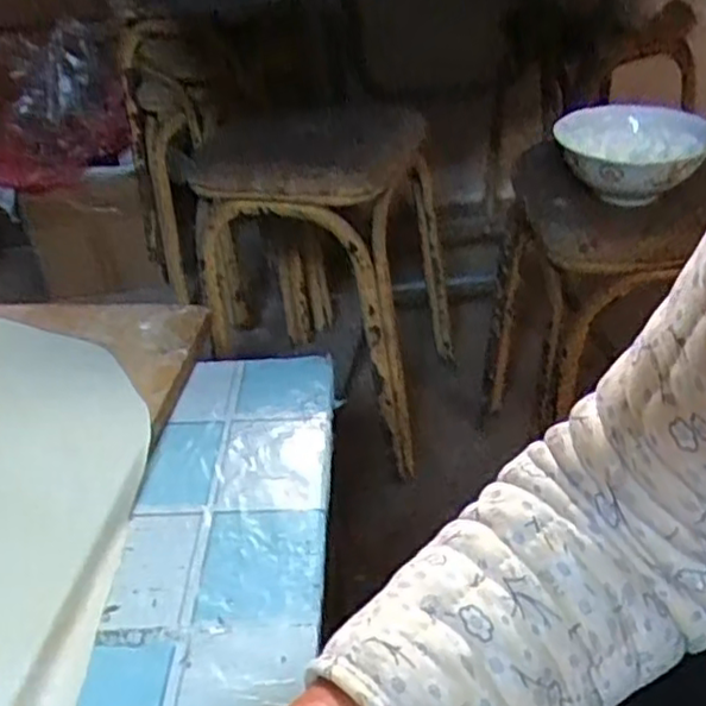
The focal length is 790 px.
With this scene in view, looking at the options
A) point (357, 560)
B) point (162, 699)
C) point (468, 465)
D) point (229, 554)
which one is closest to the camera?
point (162, 699)

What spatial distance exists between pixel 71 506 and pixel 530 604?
0.362 m

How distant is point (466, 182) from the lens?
172.2 cm

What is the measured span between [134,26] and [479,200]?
0.822m

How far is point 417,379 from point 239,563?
1006mm

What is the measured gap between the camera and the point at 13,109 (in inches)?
71.55

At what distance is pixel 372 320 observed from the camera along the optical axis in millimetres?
1054

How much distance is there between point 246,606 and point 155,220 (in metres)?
1.344

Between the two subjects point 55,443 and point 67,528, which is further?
point 55,443

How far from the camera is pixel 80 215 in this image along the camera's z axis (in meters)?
1.733

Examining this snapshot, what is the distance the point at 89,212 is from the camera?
5.644 feet

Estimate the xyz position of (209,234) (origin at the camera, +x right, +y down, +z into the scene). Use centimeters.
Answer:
(-19.9, -16.4, 110.2)

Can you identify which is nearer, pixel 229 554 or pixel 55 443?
pixel 229 554

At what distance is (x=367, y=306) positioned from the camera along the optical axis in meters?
1.041

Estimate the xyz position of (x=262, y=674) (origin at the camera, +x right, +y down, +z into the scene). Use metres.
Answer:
(-0.053, 0.186, 0.455)

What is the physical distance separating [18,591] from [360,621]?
0.902 ft

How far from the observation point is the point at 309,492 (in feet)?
1.876

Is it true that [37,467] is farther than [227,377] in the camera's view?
No

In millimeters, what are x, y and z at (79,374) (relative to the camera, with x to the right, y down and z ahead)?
(-240, 19, 695)

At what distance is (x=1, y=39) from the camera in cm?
168.3

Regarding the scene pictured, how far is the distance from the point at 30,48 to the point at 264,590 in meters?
1.640

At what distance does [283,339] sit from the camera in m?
1.719

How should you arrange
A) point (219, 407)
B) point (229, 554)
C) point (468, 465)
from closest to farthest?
1. point (229, 554)
2. point (219, 407)
3. point (468, 465)
